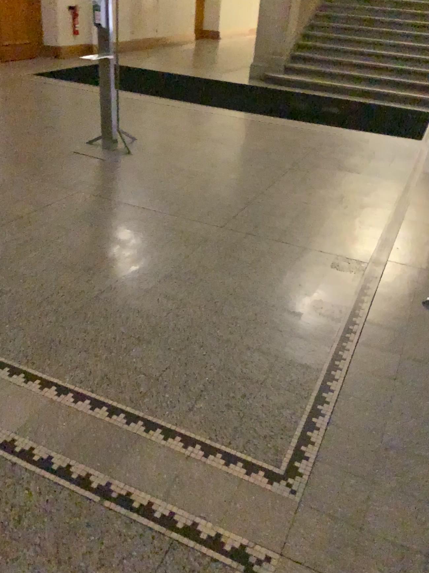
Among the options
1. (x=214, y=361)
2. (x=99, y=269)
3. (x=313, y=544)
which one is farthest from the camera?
(x=99, y=269)

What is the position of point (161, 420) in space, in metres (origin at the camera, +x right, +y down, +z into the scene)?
(-0.20, 0.51, 2.00)

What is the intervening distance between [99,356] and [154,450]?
0.59 m

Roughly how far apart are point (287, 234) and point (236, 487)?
2131 millimetres

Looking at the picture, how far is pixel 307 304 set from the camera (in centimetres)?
281

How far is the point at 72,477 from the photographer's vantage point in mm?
1735

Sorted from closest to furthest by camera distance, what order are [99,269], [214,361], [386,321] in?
1. [214,361]
2. [386,321]
3. [99,269]

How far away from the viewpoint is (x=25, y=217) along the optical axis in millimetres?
3524

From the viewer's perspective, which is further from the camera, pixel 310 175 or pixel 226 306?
pixel 310 175

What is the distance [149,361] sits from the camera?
7.55 ft

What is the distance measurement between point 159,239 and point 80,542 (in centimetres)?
210

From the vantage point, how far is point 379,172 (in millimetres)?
4942

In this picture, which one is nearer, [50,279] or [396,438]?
[396,438]

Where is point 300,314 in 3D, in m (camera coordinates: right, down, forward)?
(0.44, 0.14, 2.72)

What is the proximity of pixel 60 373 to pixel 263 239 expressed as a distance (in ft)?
5.76

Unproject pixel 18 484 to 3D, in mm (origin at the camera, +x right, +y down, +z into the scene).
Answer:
(-632, 639, 1702)

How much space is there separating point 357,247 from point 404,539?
7.04 feet

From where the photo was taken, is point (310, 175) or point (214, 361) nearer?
point (214, 361)

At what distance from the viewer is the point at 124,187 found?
163 inches

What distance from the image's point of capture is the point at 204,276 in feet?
9.82

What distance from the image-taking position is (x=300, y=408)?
2.11m

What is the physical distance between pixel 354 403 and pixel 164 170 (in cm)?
300

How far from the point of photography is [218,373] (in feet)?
7.44
